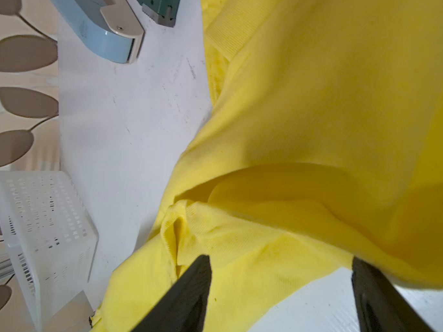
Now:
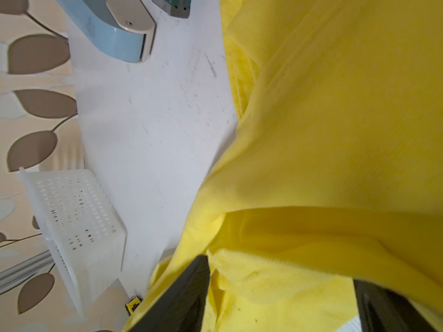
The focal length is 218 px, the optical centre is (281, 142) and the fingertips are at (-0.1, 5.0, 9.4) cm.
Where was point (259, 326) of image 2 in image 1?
[219, 305]
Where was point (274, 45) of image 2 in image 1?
[242, 44]
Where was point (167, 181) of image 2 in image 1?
[145, 178]
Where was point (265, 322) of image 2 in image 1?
[224, 299]
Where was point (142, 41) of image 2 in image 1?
[131, 45]
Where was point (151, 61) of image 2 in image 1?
[138, 64]
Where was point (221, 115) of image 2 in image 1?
[198, 113]
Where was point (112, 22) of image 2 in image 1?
[104, 26]
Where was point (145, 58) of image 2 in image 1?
[132, 61]
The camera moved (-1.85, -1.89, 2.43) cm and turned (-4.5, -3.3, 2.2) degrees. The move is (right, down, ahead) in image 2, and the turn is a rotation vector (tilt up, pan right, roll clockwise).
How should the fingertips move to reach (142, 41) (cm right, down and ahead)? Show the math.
Match in image 1: (131, 45)
Lens distortion: small
With the camera's turn undone = (131, 45) rotated by (4.5, 3.3, -2.2) degrees = (140, 34)
Shift in y = 34 − 41 = -7 px, too small to triangulate
Depth ≈ 21.4 cm
Right of the camera ≈ -13.8 cm
Down from the camera ≈ -9.4 cm
Offset = (right, down, depth) − fingertips = (-13.8, -9.4, 21.4) − (-0.1, 5.0, 9.4) = (-13.7, -14.4, 12.0) cm
Is that point where the fingertips would close? no
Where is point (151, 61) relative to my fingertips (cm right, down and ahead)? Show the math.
Match in image 1: (138, 64)
Lens distortion: small
With the camera's turn undone = (138, 64) rotated by (4.5, 3.3, -2.2) degrees = (148, 53)
Shift in y = 53 − 61 = -8 px, too small to triangulate
Depth ≈ 24.6 cm
Right of the camera ≈ -14.8 cm
Down from the camera ≈ -8.6 cm
Offset = (right, down, depth) − fingertips = (-14.8, -8.6, 24.6) − (-0.1, 5.0, 9.4) = (-14.7, -13.6, 15.2) cm
Is that point where the fingertips would close? no
